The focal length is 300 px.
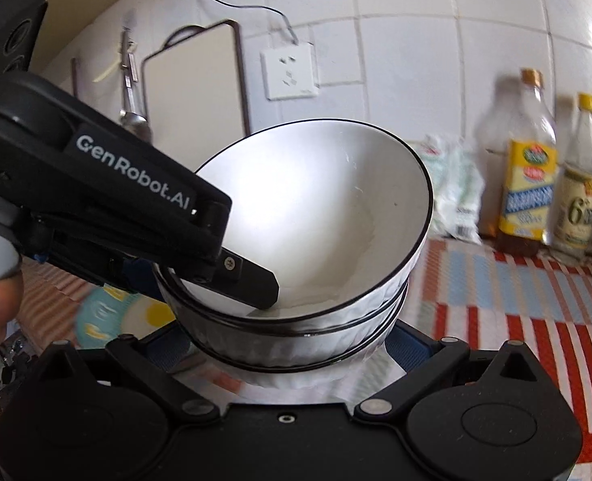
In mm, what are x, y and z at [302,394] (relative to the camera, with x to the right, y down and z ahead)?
(6, 118, 211)

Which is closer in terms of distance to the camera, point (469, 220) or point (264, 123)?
point (469, 220)

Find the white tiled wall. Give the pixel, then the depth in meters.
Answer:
[412, 32], 0.336 meters

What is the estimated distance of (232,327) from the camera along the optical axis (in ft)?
0.270

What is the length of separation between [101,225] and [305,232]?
0.348 feet

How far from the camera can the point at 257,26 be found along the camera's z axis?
1.381 ft

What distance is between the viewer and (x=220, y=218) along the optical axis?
91mm

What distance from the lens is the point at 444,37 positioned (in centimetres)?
31.9

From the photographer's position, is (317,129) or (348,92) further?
(348,92)

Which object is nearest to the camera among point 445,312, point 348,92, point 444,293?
point 445,312

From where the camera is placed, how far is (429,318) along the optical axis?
0.269m

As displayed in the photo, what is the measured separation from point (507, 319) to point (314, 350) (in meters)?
0.269

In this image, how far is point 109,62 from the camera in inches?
22.96

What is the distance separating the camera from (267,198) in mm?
161

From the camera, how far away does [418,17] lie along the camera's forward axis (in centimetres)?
31.9

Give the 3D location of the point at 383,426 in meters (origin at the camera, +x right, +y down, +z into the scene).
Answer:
(0.018, 0.037, 0.051)

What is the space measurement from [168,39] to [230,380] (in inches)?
25.12

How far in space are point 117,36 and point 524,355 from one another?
893 mm
